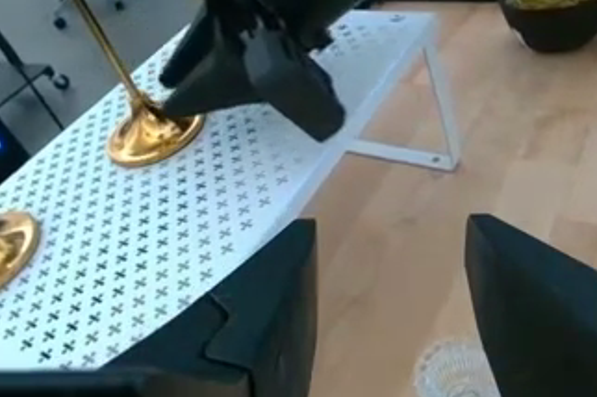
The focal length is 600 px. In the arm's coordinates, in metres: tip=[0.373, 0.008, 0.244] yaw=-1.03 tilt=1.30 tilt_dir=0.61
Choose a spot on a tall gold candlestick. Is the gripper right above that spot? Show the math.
Tall gold candlestick: pixel (151, 136)
Spot straight below the gripper: below the picture
Gap right in the picture ~ -0.151 m
Gap up in the picture ~ 0.220 m
Picture right, in the arm's axes = (cos(yaw), sin(yaw)) = (cos(-1.03), sin(-1.03)) = (0.515, -0.857)
Picture up, in the arm's axes = (-sin(yaw), cos(yaw)) = (0.857, 0.515)
Move = gap right * picture right + gap up * picture up = -0.151 * (0.515, -0.857) + 0.220 * (0.857, 0.515) = (0.111, 0.243) m
Goal = tip + move = (0.373, 0.008) + (0.111, 0.243) = (0.484, 0.251) m
Distance to move = sqrt(0.111**2 + 0.243**2) = 0.267 m
Lined up (within 0.02 m)? 0.267 >= 0.02, so no
